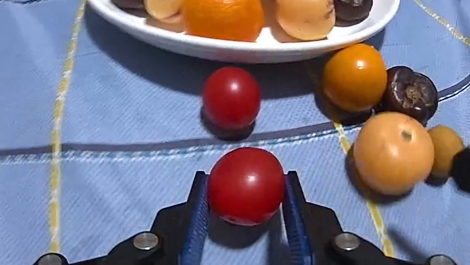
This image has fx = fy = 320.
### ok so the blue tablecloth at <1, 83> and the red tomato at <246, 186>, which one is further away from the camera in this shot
the blue tablecloth

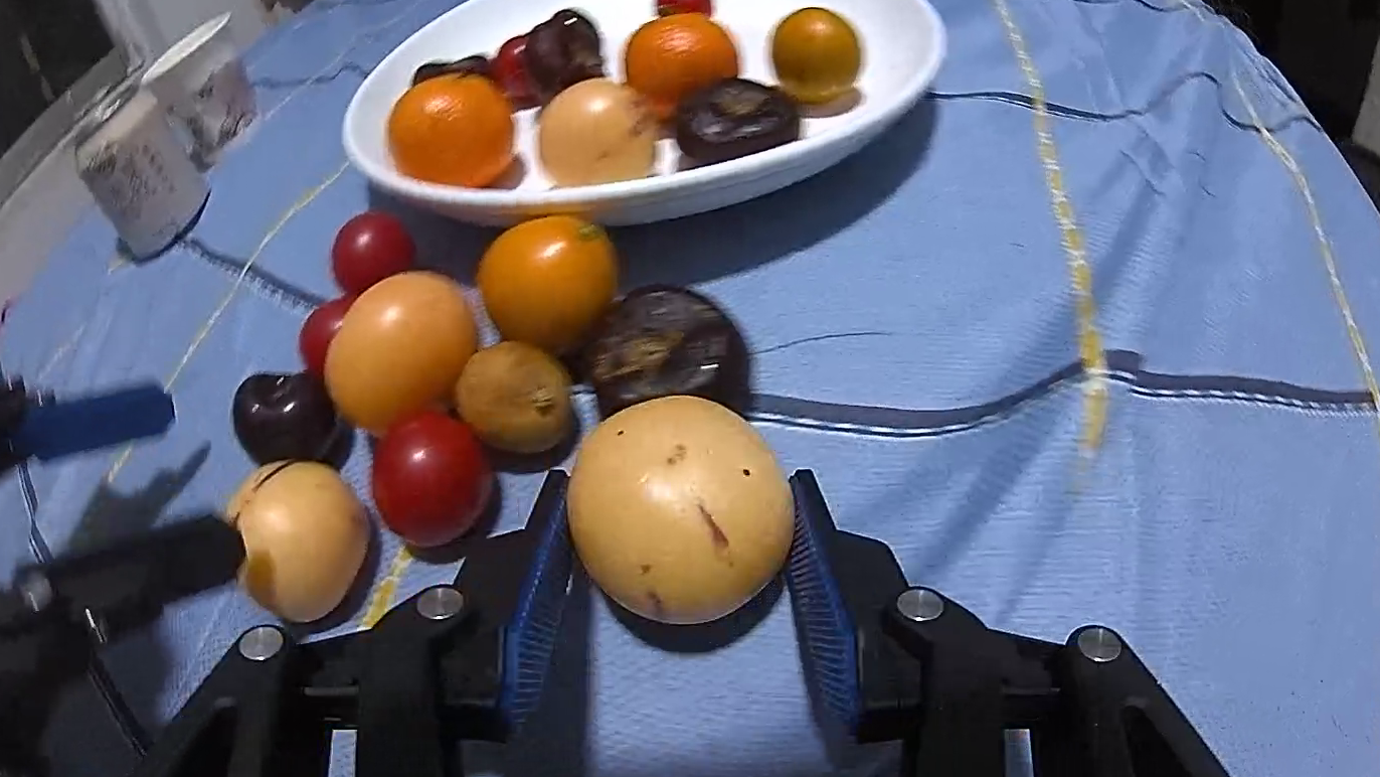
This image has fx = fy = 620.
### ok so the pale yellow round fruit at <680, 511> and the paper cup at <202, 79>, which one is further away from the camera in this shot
the paper cup

